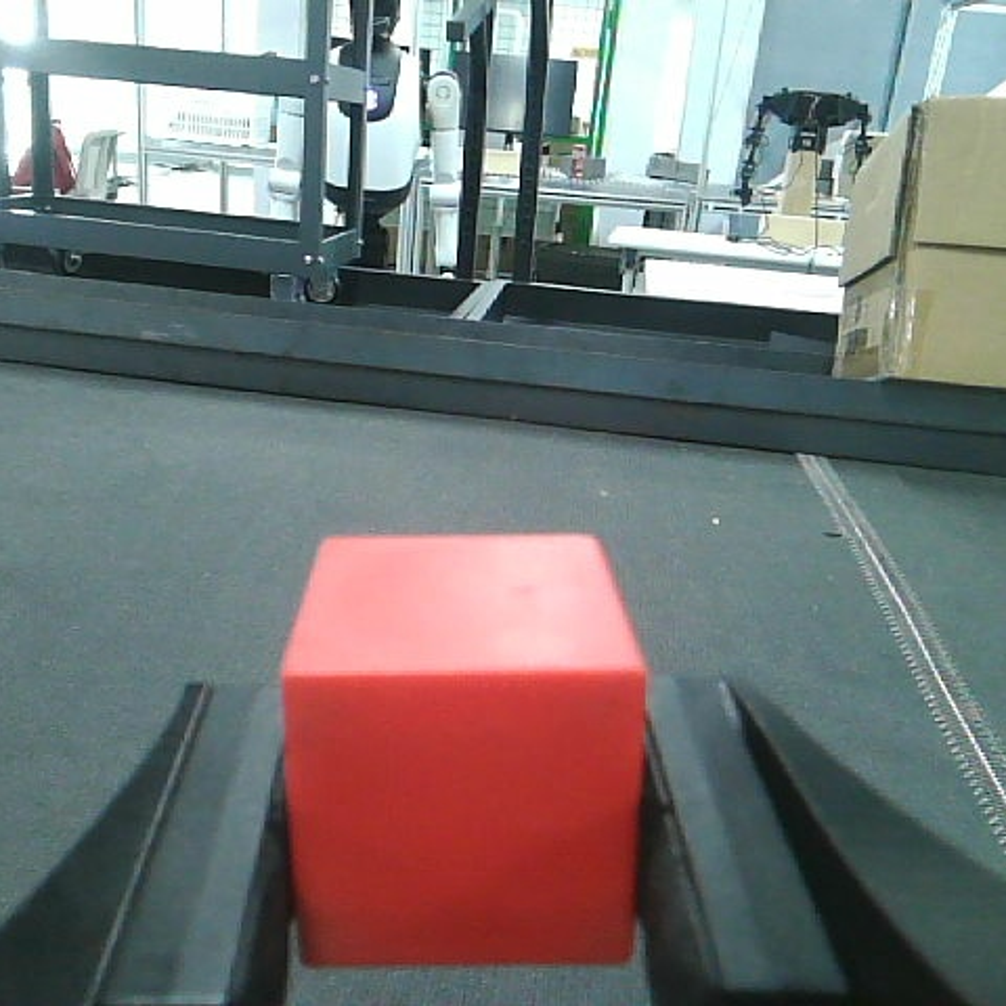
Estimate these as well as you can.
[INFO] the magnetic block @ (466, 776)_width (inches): 1.3
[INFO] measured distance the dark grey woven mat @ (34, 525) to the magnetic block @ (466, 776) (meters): 0.678
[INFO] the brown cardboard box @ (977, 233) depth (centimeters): 88.8
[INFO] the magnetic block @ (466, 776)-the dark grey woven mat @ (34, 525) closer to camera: magnetic block
